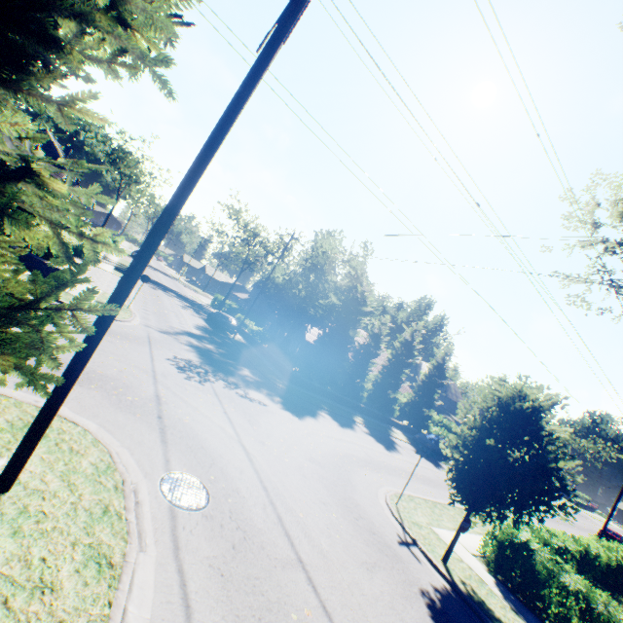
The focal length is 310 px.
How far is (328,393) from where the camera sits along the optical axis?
26.7 metres

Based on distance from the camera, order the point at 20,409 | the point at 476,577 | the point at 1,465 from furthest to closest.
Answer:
the point at 476,577, the point at 20,409, the point at 1,465

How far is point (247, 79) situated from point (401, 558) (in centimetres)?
1186

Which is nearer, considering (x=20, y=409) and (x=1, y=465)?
(x=1, y=465)

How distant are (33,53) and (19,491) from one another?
5602 millimetres

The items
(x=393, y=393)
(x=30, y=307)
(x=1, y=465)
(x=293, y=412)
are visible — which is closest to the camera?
(x=30, y=307)

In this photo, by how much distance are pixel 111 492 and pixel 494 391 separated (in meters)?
10.6

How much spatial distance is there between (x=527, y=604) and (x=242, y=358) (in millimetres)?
19401

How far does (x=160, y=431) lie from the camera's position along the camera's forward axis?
8.26 metres

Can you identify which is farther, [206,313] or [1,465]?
[206,313]

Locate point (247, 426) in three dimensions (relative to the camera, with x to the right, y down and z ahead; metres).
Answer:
(-2.41, 4.36, 11.77)

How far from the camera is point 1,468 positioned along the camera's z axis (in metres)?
4.80

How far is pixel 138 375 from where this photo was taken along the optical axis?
35.7 feet

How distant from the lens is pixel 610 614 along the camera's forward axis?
8664mm

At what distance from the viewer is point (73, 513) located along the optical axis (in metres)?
4.73

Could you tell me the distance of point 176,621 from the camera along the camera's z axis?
417cm

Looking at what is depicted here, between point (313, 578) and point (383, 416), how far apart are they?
25.6 metres

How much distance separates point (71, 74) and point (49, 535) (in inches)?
217

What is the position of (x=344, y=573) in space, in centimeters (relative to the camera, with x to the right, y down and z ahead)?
(72, 579, 688)

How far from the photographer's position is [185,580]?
15.7 ft

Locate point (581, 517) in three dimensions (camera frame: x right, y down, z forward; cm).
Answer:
(4336, 3305, 5000)

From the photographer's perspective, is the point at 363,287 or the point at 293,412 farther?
the point at 363,287

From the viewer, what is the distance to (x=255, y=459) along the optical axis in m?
9.62
